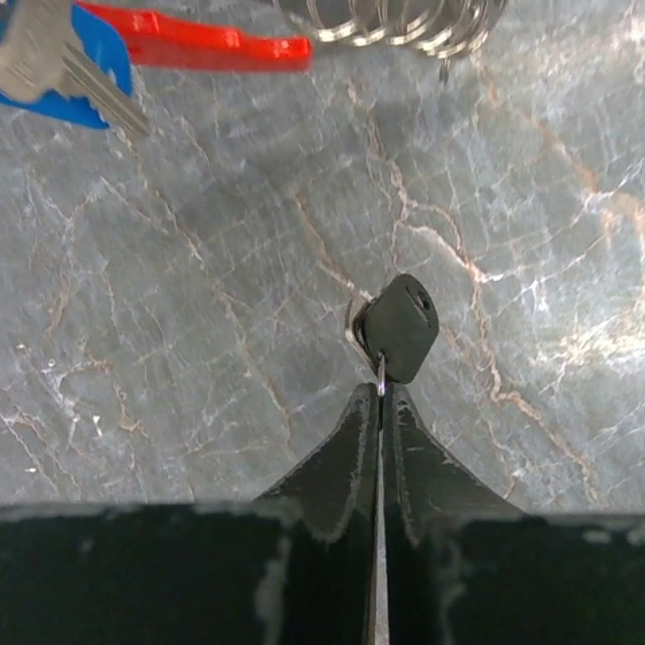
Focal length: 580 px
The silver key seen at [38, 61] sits ten centimetres from the camera.
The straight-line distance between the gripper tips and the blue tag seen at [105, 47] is ten centimetres.
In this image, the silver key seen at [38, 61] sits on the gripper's left.
